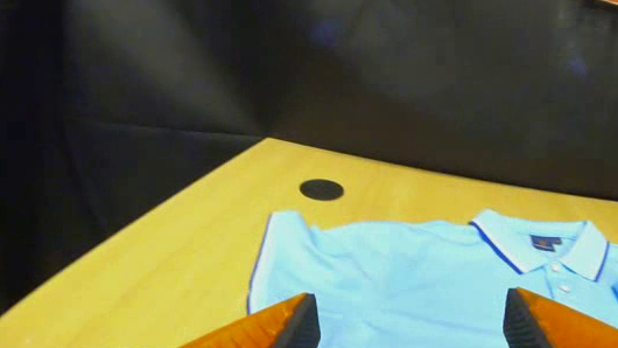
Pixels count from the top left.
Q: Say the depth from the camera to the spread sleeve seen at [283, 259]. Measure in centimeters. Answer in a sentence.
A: The distance between the lens and the spread sleeve seen at [283, 259] is 30.7 centimeters.
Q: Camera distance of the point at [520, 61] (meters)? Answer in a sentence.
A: The point at [520, 61] appears at a camera distance of 0.406 meters.
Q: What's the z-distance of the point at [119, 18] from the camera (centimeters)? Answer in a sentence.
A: The range from the camera to the point at [119, 18] is 51.3 centimeters.
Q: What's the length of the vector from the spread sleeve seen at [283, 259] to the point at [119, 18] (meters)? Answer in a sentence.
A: The Euclidean distance from the spread sleeve seen at [283, 259] to the point at [119, 18] measures 0.511 meters.
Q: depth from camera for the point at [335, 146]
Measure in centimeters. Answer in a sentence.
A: The estimated depth of the point at [335, 146] from the camera is 56.0 centimeters.
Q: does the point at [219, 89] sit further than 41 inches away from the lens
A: Nope
